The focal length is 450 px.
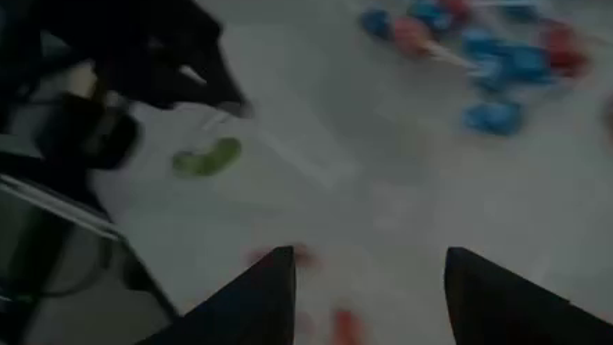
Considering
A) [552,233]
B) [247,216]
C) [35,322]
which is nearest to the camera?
[552,233]

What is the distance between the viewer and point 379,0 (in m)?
0.381

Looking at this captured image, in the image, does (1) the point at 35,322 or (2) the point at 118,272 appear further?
(1) the point at 35,322

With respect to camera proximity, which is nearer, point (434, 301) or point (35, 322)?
point (434, 301)

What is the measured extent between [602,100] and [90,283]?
2.012ft

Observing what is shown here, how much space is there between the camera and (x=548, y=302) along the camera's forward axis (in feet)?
0.236

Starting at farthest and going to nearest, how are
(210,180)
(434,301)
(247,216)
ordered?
(210,180), (247,216), (434,301)

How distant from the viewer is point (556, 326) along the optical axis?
6.4cm

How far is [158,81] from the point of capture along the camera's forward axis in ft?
0.879

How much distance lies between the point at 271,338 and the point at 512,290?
0.142 feet

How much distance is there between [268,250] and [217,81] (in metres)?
0.187

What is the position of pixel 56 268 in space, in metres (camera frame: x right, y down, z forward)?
(-0.370, 0.142, 0.679)

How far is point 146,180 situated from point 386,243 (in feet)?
1.104

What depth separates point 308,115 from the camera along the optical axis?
1.334 ft

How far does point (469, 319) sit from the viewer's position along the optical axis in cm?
8.8

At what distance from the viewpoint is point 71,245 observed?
65.9cm

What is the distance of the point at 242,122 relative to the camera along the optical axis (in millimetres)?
461

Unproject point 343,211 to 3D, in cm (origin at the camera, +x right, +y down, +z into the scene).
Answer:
(3.0, 3.1, 36.2)

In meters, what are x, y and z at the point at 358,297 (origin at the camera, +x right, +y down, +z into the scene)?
(0.040, 0.095, 0.338)

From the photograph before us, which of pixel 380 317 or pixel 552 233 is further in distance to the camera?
pixel 380 317

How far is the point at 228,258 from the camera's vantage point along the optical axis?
434 millimetres

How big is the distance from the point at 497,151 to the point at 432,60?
0.090m

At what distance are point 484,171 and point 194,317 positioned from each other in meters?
0.267
